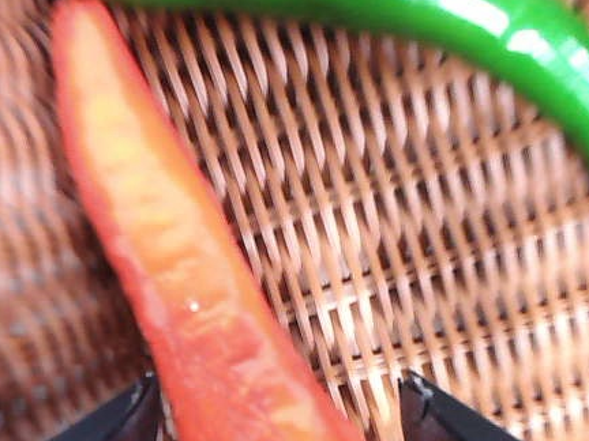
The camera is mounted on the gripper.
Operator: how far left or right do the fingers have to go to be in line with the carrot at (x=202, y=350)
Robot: Probably 1.6 centimeters to the left.
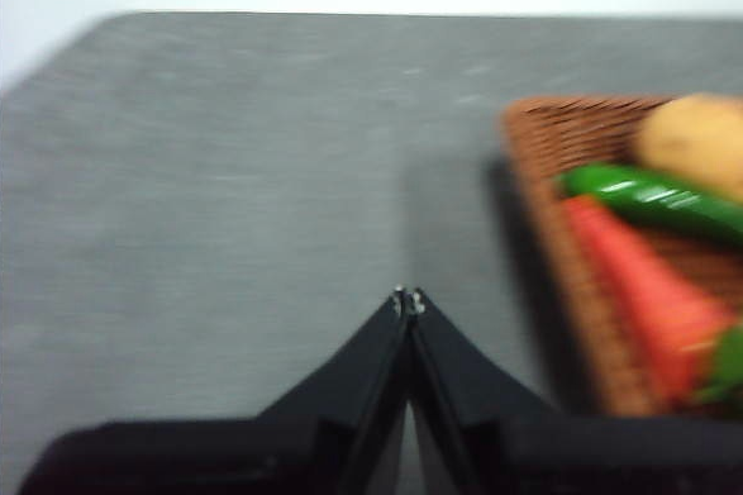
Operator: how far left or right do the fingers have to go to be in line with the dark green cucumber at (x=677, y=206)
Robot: Probably 15.1 centimeters to the right.
